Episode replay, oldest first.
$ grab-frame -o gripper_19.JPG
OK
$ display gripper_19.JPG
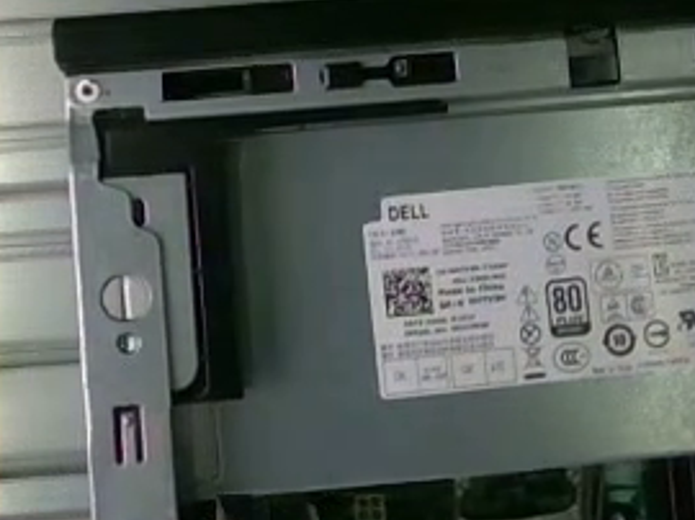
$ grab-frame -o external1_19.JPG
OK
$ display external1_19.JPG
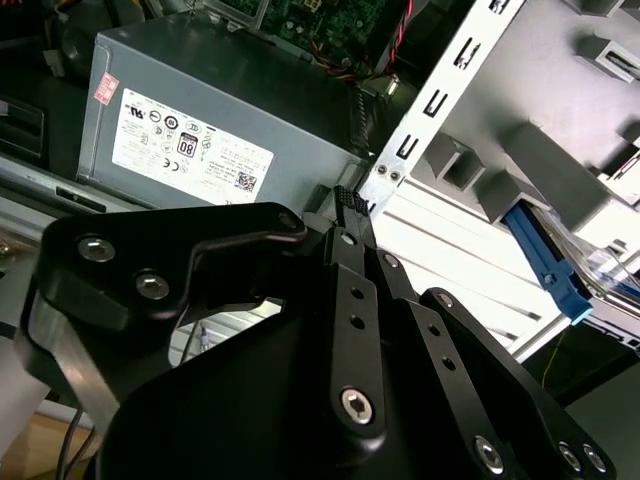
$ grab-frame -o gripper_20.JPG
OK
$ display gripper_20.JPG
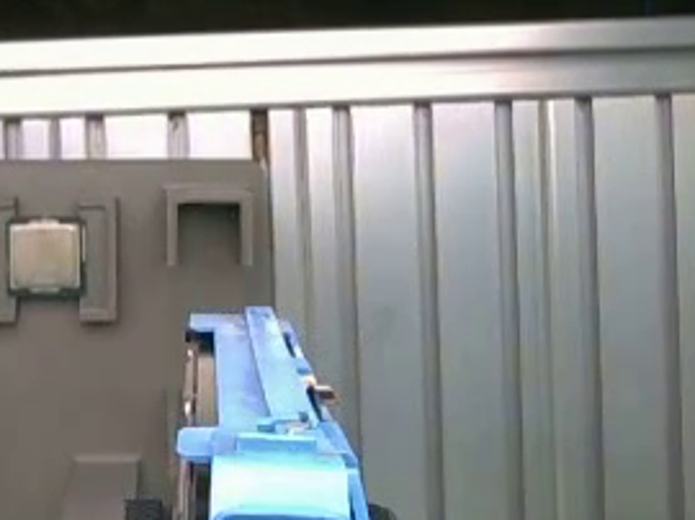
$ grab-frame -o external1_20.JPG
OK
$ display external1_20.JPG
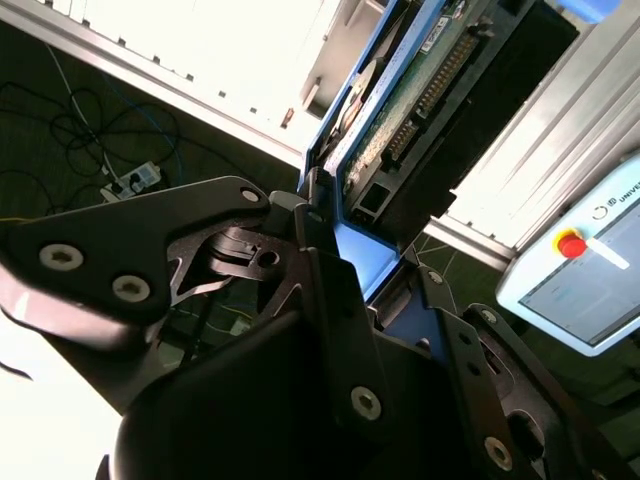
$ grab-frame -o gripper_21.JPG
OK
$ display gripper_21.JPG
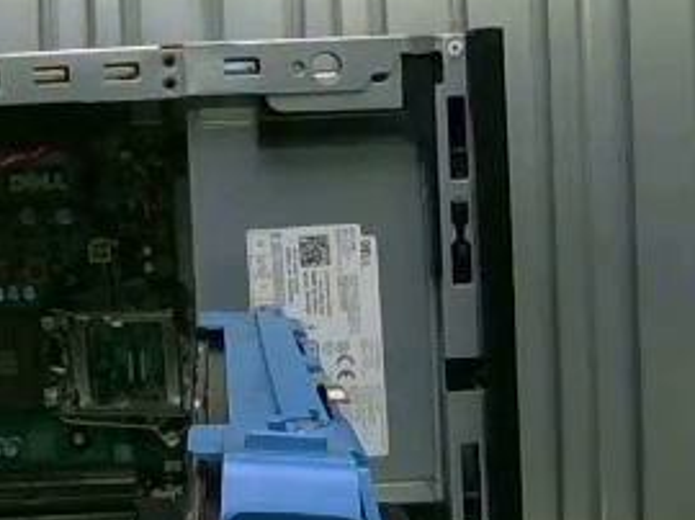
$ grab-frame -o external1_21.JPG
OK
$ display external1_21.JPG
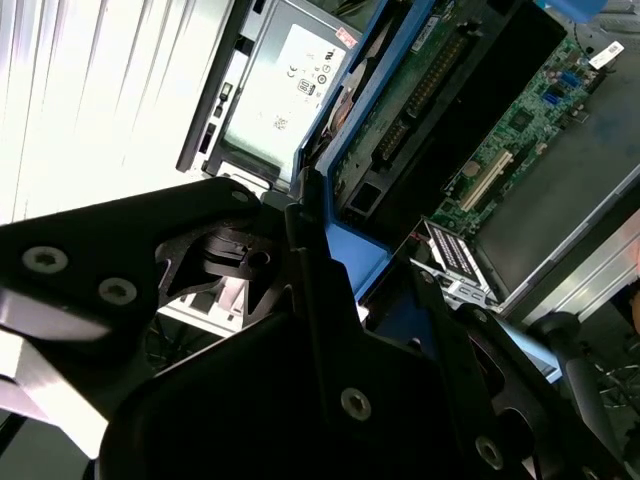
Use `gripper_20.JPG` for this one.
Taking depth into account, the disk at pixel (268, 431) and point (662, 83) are 413 mm apart.
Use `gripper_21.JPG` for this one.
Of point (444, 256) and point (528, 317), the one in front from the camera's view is point (444, 256).
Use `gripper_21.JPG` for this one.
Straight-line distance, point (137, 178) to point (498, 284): 195 mm.
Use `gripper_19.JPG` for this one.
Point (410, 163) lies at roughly 220 mm from the camera.
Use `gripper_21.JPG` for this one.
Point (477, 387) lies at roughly 342 mm from the camera.
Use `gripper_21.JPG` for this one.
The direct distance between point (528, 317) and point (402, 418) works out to 187 mm.
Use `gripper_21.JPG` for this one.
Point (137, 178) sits 460 mm from the camera.
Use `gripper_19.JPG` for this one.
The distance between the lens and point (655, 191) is 229 mm.
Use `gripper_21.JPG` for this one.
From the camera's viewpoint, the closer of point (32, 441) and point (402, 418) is point (402, 418).
